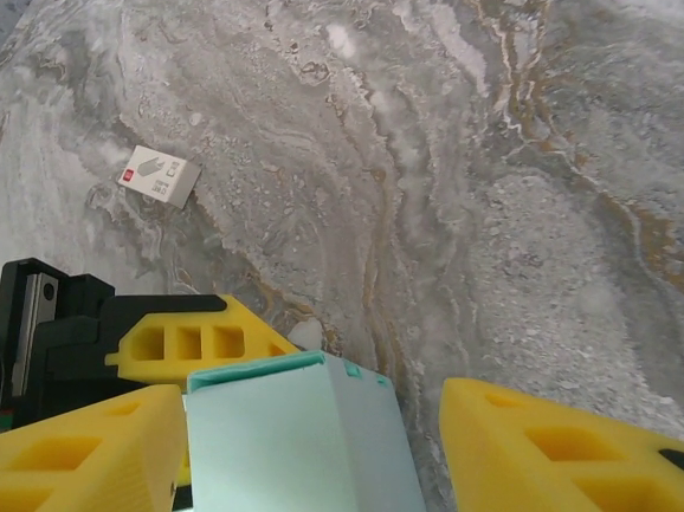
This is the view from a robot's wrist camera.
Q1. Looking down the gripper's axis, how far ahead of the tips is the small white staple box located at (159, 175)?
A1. about 218 millimetres

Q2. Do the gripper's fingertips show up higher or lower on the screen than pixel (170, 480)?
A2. higher

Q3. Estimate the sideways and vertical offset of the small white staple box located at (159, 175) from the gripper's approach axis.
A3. 96 millimetres left / 25 millimetres down

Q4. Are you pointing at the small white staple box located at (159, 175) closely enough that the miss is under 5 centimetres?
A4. no

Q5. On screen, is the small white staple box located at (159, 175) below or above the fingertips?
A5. above

